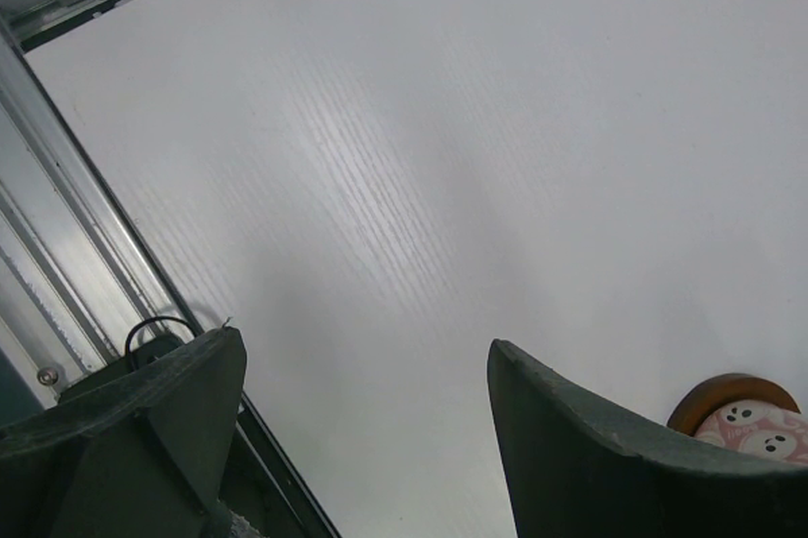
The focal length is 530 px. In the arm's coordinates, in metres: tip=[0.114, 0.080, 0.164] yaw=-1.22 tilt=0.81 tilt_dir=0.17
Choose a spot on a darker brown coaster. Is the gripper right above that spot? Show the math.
Darker brown coaster: at (725, 389)
Where the gripper would land: (328, 289)
Gap right in the picture ≈ 0.266 m
Gap up in the picture ≈ -0.070 m
Picture right, in the arm's axes = (cos(yaw), sin(yaw)) = (cos(-1.22), sin(-1.22)) = (0.344, -0.939)
Picture up, in the arm's axes = (-sin(yaw), cos(yaw)) = (0.939, 0.344)
Move = gap right × picture right + gap up × picture up = 0.266 × (0.344, -0.939) + (-0.070) × (0.939, 0.344) = (0.026, -0.274) m
Target = tip + move = (0.114, 0.080) + (0.026, -0.274) = (0.140, -0.194) m
Distance to move = √(0.026² + (-0.274)²) = 0.275 m
Lined up (within 0.02 m)? 0.275 ≥ 0.02, so no
